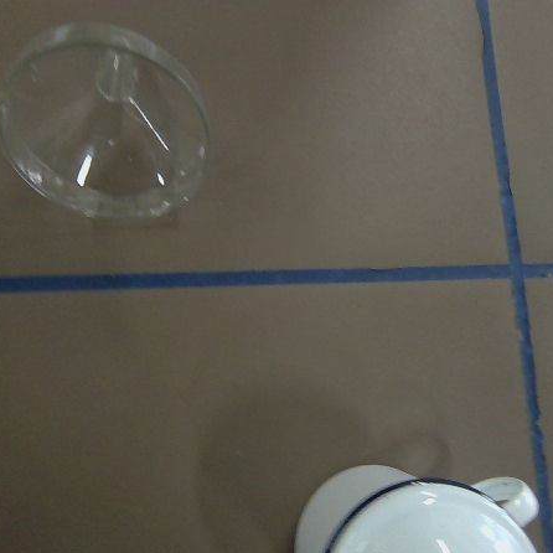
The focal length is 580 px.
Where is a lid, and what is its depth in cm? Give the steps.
Position in the image: (422, 538)
Edges: (334, 537), (527, 537)
Apparent size = 527 - 334 = 193 px
Physical size ≈ 9.2 cm
Depth = focal length * physical size / apparent size = 580 * 9.2 / 193 = 27.6 cm
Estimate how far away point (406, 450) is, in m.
0.374
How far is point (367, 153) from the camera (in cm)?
39.7
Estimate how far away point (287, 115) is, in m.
0.392
